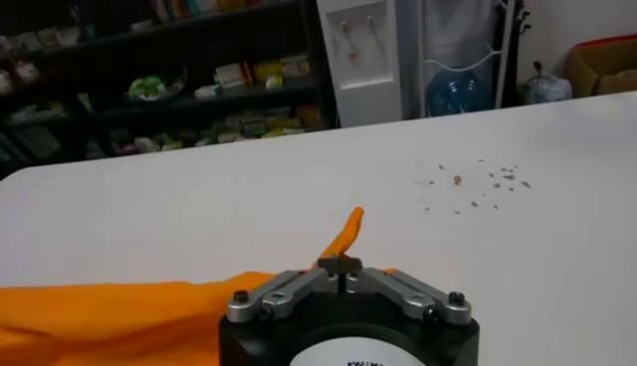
which farther point (620, 133) vs point (308, 123): Point (308, 123).
estimated depth of point (555, 116): 435 millimetres.
camera range to point (425, 168): 412 millimetres.
sensor-to-point (574, 67) distance: 1526 millimetres.
